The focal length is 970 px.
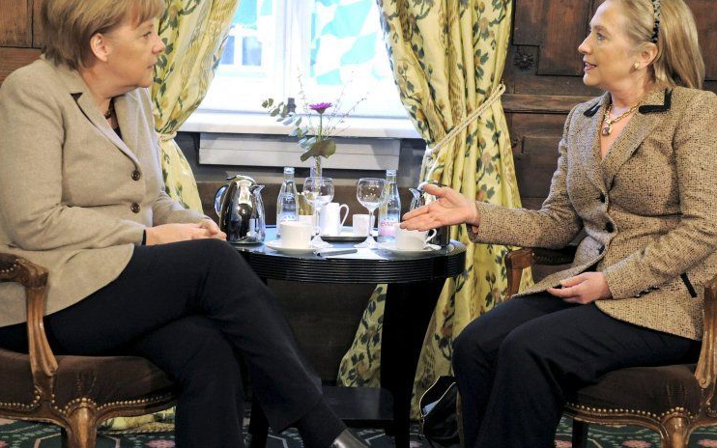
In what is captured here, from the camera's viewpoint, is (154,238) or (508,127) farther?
(508,127)

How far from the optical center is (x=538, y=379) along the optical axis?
7.51ft

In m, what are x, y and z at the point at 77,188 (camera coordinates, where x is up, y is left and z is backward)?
(0.08, 0.67, -2.32)

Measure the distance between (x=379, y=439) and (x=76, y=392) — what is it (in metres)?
1.37

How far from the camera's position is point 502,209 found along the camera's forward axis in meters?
2.72

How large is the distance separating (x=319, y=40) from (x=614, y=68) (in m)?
1.44

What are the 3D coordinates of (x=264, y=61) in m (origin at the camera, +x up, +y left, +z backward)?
(0.61, 0.36, -3.68)

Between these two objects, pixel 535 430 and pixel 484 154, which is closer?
pixel 535 430

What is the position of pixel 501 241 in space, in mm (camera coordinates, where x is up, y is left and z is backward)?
(-50, -399, -2710)

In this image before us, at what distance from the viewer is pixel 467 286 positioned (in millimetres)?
3468

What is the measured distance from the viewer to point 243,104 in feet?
11.9

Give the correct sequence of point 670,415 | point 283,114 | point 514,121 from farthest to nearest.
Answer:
point 514,121, point 283,114, point 670,415

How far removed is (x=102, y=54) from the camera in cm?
240

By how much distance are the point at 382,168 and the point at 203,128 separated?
66 centimetres

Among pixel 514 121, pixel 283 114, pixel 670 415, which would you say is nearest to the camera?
pixel 670 415

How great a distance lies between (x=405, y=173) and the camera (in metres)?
3.65

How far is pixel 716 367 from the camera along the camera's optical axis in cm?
228

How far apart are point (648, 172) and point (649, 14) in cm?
41

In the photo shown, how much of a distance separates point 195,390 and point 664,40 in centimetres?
145

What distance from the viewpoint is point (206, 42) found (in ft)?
10.9

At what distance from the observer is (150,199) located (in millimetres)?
2543

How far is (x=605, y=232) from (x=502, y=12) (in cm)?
117

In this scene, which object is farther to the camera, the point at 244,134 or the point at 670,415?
the point at 244,134
